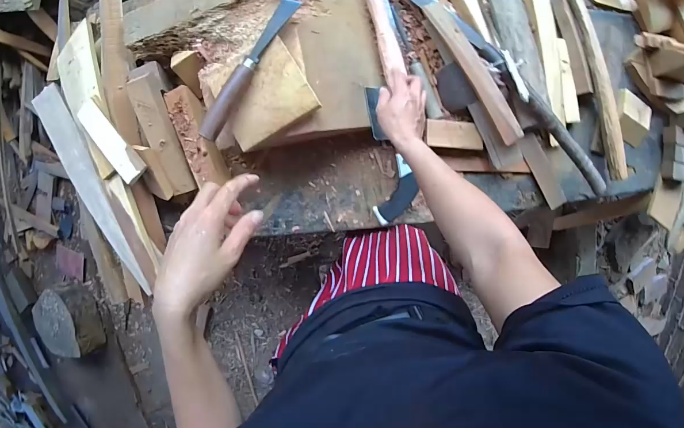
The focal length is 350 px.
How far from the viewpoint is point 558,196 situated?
65.9 centimetres

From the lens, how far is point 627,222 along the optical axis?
1153 millimetres

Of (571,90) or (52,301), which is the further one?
(52,301)

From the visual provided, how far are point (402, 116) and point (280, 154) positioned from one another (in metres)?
0.29

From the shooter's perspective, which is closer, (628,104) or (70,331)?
(628,104)

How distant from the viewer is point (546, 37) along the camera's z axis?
575 mm

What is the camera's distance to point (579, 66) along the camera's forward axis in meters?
0.59

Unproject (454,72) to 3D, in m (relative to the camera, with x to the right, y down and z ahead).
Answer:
(0.216, -0.257, 0.601)

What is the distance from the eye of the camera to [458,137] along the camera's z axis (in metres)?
0.63

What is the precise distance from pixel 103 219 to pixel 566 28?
1098mm

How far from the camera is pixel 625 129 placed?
0.65 m

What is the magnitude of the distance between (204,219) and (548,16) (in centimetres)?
74.1

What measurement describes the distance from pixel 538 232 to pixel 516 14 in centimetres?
90.9

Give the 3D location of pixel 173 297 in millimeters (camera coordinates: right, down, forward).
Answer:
(-143, 75, 275)

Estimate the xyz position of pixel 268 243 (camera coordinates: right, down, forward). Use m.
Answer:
(-0.291, 0.118, 1.387)

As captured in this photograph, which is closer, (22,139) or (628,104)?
(628,104)

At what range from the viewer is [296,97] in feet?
1.62

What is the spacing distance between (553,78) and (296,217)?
617mm

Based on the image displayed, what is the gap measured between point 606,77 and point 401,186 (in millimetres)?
525

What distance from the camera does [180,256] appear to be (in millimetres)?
289

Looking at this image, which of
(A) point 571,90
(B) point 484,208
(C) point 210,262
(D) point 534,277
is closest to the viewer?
(D) point 534,277

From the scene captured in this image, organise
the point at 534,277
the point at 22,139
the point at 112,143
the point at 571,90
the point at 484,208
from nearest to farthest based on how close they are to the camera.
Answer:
the point at 534,277 < the point at 484,208 < the point at 112,143 < the point at 571,90 < the point at 22,139

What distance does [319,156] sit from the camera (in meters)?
0.70
